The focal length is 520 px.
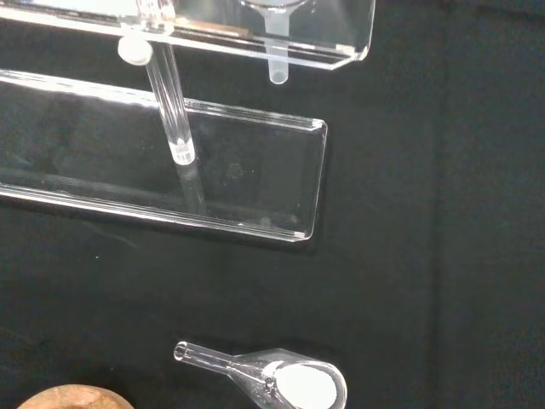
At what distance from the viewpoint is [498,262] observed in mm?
356

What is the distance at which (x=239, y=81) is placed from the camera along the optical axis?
401 mm

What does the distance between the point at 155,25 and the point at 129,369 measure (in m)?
0.210

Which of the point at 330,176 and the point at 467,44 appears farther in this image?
the point at 467,44

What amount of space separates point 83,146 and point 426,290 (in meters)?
0.257

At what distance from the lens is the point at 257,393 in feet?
1.020

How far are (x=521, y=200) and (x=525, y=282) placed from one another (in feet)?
0.198

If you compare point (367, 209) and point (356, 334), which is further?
point (367, 209)

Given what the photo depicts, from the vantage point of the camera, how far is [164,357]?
1.051 feet

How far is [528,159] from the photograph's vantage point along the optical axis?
1.273 ft

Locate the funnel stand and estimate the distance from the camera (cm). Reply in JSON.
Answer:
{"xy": [255, 205], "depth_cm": 36.1}

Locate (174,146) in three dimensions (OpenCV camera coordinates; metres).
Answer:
(-0.066, -0.038, 0.341)

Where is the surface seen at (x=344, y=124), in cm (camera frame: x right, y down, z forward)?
(5.2, -6.1, 39.1)

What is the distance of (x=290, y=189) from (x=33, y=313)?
0.184 meters

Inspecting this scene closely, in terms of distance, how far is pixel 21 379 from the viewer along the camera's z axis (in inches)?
12.26

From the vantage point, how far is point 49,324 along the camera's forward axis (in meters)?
0.325

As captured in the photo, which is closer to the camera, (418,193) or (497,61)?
(418,193)

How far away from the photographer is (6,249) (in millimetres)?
341
